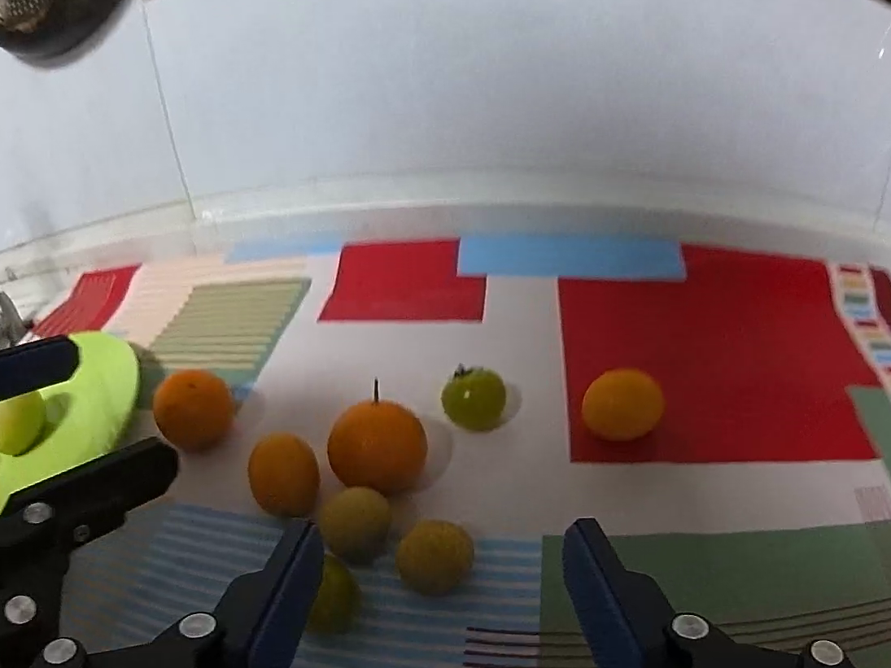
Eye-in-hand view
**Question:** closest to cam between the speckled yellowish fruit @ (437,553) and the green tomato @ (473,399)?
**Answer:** The speckled yellowish fruit

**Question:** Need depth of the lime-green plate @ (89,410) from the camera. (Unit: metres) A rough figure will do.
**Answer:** 0.25 metres

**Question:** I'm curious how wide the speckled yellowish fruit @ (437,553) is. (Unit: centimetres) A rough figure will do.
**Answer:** 3 centimetres

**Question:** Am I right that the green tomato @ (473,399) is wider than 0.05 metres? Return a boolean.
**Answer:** False

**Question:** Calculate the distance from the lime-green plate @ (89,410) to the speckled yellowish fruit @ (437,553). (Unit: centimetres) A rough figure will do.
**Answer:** 23 centimetres

